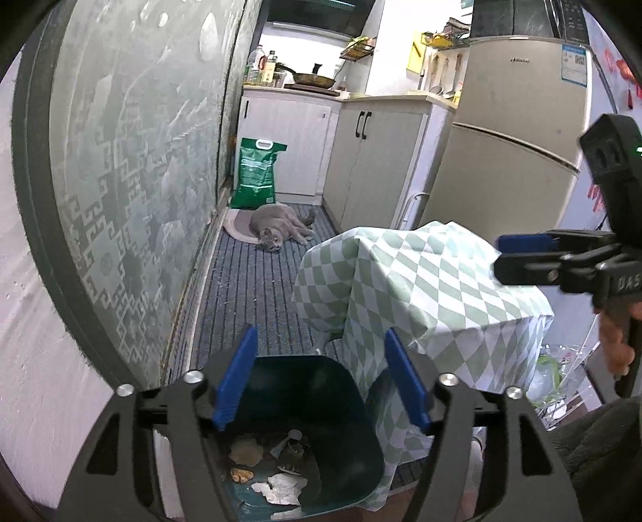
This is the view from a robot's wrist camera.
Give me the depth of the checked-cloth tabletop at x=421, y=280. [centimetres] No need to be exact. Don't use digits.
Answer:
Twenty-four centimetres.
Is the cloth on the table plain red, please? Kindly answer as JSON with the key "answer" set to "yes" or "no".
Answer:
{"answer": "no"}
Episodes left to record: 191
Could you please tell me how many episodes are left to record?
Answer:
There are 191 episodes left to record.
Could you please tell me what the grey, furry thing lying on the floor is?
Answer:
A grey cat
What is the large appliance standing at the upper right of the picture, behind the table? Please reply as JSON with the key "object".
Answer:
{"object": "refrigerator"}
